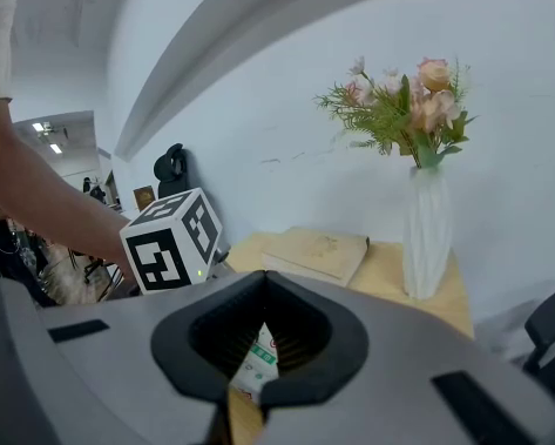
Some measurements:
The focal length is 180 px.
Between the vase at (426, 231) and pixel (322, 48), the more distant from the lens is pixel (322, 48).
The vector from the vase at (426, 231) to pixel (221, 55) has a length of 0.780 meters.
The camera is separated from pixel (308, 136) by 0.427 meters.
